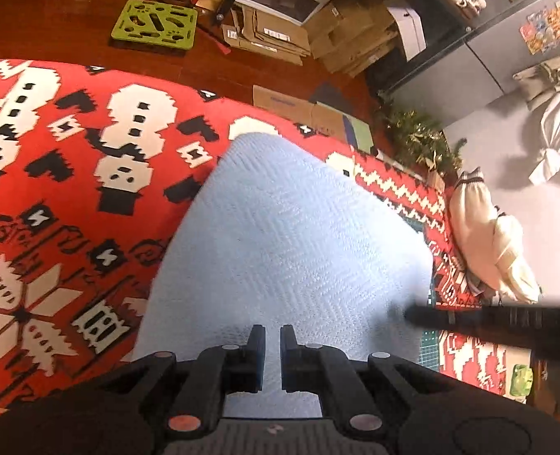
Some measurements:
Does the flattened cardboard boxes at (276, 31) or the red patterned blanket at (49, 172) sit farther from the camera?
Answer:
the flattened cardboard boxes
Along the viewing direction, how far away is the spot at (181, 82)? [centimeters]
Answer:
about 94.8 centimeters
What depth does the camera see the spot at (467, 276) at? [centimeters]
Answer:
about 49.5 centimeters
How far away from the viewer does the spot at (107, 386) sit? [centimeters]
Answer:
about 6.5 centimeters
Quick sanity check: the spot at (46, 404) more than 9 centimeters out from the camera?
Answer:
no
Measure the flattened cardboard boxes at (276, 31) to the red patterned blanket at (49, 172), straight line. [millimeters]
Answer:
about 1423 millimeters
